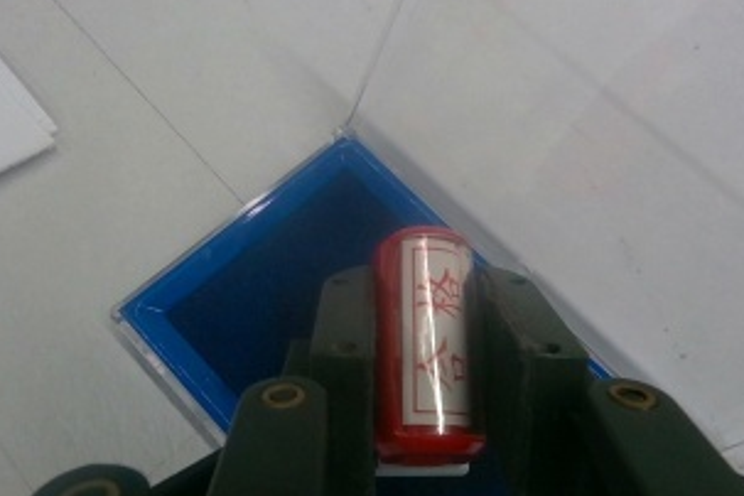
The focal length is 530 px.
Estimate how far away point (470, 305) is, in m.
0.101
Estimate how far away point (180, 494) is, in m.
0.067
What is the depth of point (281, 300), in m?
0.143
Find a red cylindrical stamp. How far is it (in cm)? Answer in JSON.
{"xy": [426, 433], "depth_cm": 8.9}
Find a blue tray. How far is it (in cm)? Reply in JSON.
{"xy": [224, 308], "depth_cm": 14.0}
